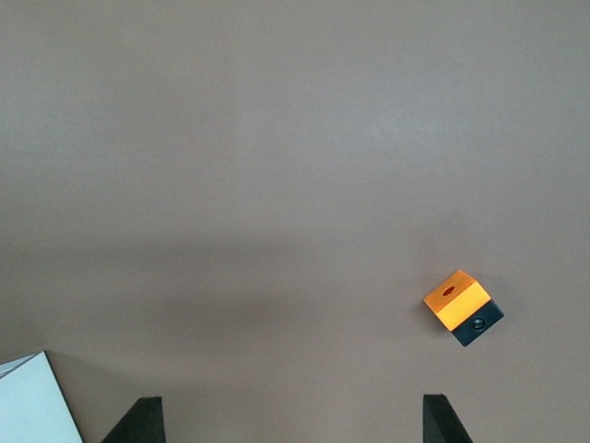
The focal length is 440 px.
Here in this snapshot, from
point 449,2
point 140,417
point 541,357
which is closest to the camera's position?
point 140,417

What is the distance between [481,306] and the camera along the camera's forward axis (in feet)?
1.888

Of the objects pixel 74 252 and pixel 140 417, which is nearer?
pixel 140 417

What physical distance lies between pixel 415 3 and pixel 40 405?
0.772 metres

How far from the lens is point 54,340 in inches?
27.02

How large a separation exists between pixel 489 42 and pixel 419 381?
0.510 metres

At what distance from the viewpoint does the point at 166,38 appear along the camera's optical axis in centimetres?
63.1

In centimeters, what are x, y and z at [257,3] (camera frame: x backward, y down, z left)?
(-61.9, -29.6, 5.0)

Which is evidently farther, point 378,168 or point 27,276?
point 27,276

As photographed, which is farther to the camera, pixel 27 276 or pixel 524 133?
pixel 27 276

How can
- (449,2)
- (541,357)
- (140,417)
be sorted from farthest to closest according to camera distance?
1. (541,357)
2. (449,2)
3. (140,417)

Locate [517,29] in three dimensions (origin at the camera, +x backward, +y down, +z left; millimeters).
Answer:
(-604, -267, -310)

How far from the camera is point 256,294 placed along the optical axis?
66.5 centimetres

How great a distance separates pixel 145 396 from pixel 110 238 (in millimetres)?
253

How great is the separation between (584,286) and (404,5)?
1.611 feet

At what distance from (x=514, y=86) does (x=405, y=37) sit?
169 mm

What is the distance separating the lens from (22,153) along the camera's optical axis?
2.164 ft

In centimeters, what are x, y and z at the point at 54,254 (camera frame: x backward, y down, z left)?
(-67.3, 4.9, 35.6)

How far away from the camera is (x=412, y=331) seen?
661 mm

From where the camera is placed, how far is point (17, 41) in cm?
64.2

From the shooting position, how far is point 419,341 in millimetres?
662

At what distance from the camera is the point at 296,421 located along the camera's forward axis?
685 millimetres

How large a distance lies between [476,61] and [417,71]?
0.084 metres
